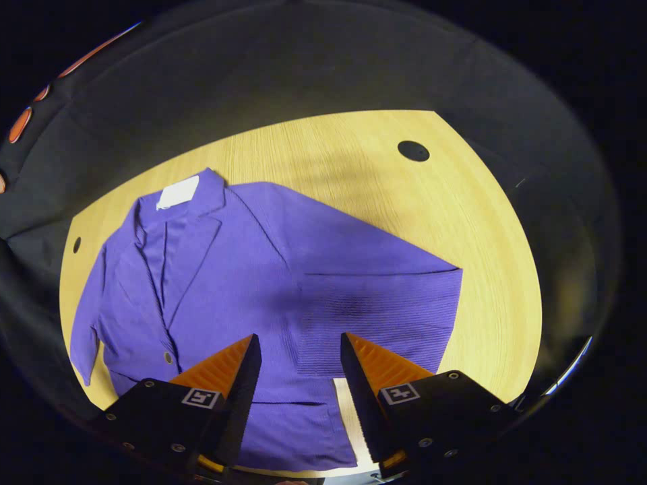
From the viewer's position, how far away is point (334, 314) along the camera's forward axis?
0.736ft

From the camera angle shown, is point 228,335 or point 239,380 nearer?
point 239,380

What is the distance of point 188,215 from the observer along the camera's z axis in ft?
0.920

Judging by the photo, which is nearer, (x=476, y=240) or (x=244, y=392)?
(x=244, y=392)

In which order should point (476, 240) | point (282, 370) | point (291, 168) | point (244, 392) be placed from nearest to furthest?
point (244, 392)
point (282, 370)
point (476, 240)
point (291, 168)

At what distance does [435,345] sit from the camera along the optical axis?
20.1 centimetres

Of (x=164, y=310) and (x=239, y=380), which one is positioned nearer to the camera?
(x=239, y=380)

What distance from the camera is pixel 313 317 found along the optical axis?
224 millimetres

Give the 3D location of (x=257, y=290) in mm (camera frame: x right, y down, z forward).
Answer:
(-78, 65, 241)

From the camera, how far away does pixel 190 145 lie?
331 millimetres

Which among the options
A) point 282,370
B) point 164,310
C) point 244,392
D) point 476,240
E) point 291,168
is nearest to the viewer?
point 244,392

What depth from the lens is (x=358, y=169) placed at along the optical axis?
1.012 feet

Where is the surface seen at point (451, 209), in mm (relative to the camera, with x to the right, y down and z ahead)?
(190, -55, 277)

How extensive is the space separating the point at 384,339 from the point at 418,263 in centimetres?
10.8

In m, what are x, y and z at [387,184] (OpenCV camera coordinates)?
(0.095, -0.096, 0.297)

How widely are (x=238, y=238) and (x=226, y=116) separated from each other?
9.92 inches

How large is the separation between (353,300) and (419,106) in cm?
44.9

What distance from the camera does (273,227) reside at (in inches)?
10.68

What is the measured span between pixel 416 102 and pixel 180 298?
0.574 m

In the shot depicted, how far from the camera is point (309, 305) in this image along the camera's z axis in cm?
23.0

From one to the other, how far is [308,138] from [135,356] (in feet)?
1.699

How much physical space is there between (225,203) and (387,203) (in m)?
0.228

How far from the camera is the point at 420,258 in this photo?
247 mm
